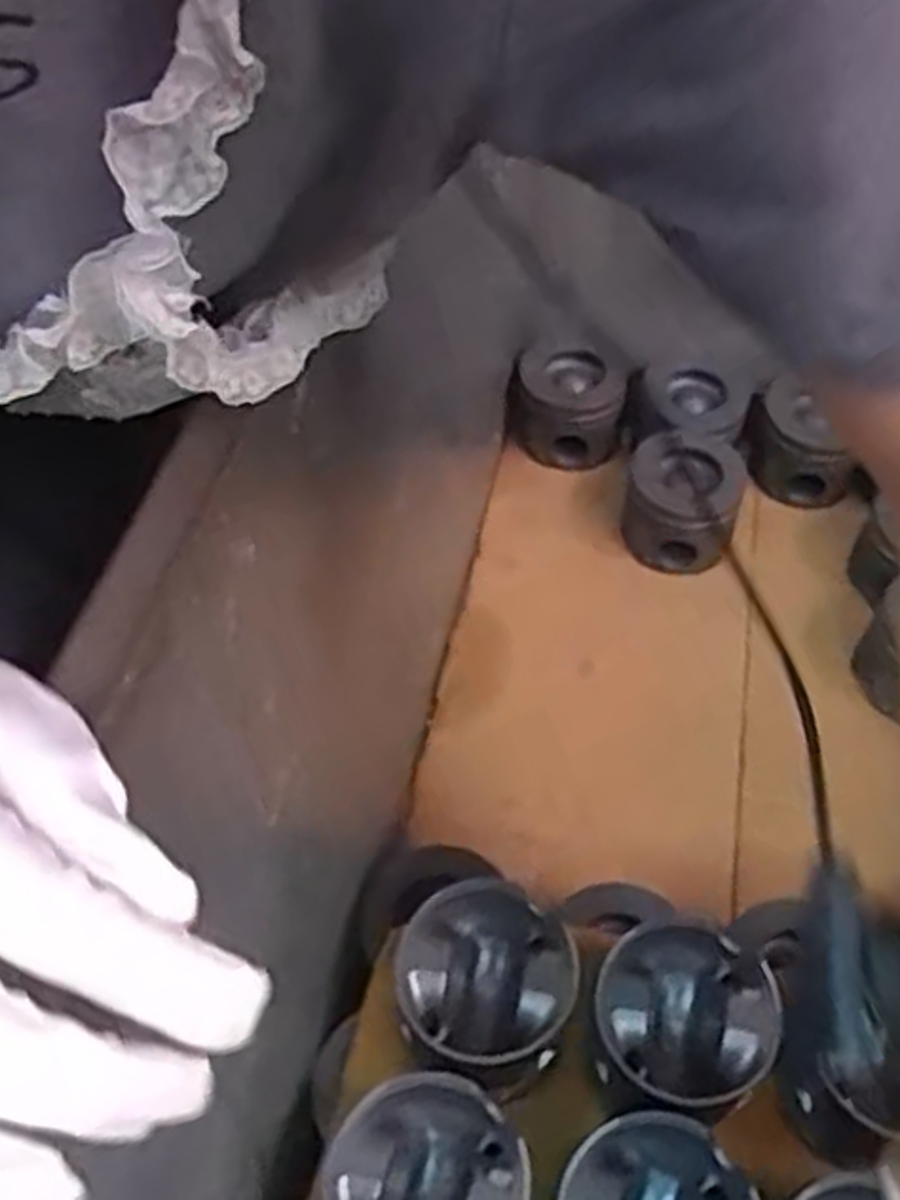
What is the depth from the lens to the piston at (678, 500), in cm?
89.7
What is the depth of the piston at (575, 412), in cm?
94.9
